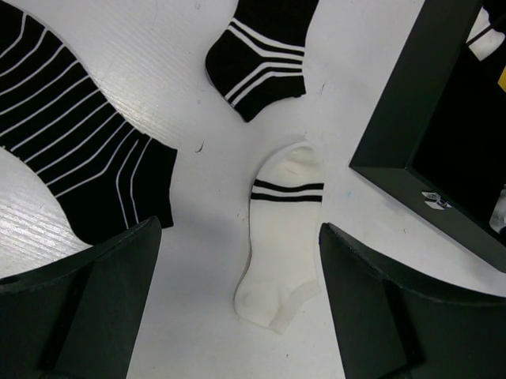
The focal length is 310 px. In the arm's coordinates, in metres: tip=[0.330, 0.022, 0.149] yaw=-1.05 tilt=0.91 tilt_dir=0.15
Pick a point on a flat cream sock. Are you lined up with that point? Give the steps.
Flat cream sock: at (285, 237)
Where the gripper would land if lowered straight down: (181, 203)
Offset right in the picture ≈ 0.103 m
Offset up in the picture ≈ -0.038 m
Picture right, in the arm's axes = (cos(yaw), sin(yaw)) = (cos(-1.05), sin(-1.05)) = (0.498, -0.867)
Picture up, in the arm's axes = (-sin(yaw), cos(yaw)) = (0.867, 0.498)
Move = offset right × picture right + offset up × picture up = 0.103 × (0.498, -0.867) + (-0.038) × (0.867, 0.498) = (0.018, -0.108) m
Target = tip + move = (0.330, 0.022) + (0.018, -0.108) = (0.348, -0.086) m
Distance to move = √(0.018² + (-0.108)²) = 0.109 m
Lined up (within 0.02 m)? 0.109 ≥ 0.02, so no
